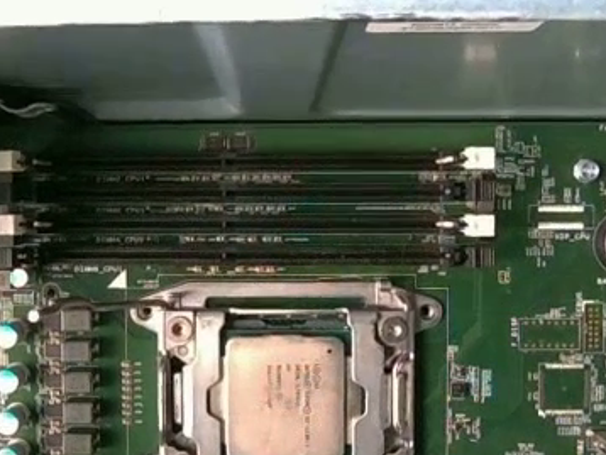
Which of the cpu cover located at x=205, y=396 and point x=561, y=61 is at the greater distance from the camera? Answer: The cpu cover located at x=205, y=396
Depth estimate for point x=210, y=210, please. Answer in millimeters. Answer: 221 millimeters
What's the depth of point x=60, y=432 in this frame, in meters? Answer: 0.221 meters
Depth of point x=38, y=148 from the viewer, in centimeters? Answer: 21.9 centimeters
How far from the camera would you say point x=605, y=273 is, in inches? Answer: 9.0 inches
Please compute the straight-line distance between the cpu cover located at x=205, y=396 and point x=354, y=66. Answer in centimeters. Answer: 12.0 centimeters
